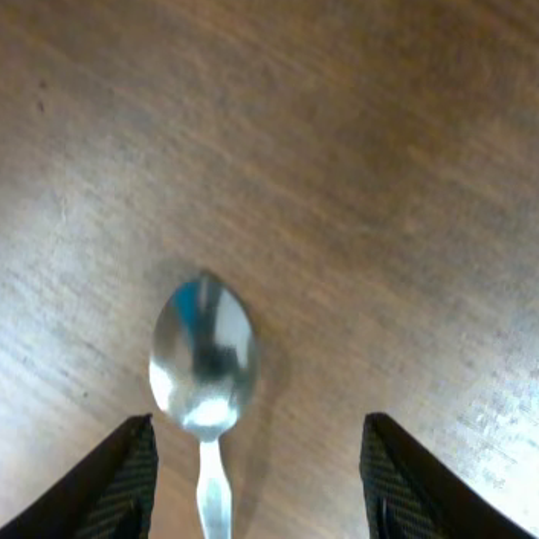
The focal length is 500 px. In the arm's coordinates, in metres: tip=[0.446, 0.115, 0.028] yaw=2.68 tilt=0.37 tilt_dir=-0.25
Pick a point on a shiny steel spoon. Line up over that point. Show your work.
Shiny steel spoon: at (205, 353)
Spot straight below the gripper: (308, 336)
Offset right in the picture ≈ -0.025 m
Offset up in the picture ≈ -0.007 m
Picture right, in the arm's axes = (cos(yaw), sin(yaw)) = (cos(2.68), sin(2.68)) = (-0.895, 0.445)
Picture up, in the arm's axes = (-sin(yaw), cos(yaw)) = (-0.445, -0.895)
Move = offset right × picture right + offset up × picture up = -0.025 × (-0.895, 0.445) + (-0.007) × (-0.445, -0.895) = (0.025, -0.005) m
Goal = tip + move = (0.446, 0.115) + (0.025, -0.005) = (0.471, 0.110) m
Distance to move = √(0.025² + (-0.005)²) = 0.025 m
Lined up before moving (within 0.02 m)? 0.025 ≥ 0.02, so no
